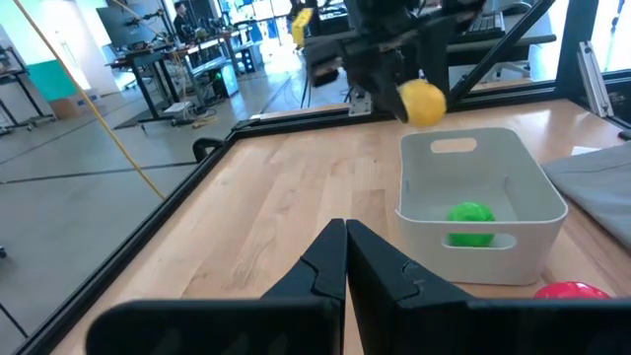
Q: Measuring horizontal pixel position from the image's left edge, is the red toy ball at (573, 289) nearer to that edge than the green toy ball at (469, 211)?
A: no
Q: Suppose the red toy ball at (573, 289) is dragged straight away from the green toy ball at (469, 211). Which way does it move in the camera's view, right or left?
A: right
Q: Scanning the photo bottom row first and moving up, which gets encountered later, the red toy ball at (573, 289) or the yellow fruit at (421, 95)?
A: the yellow fruit
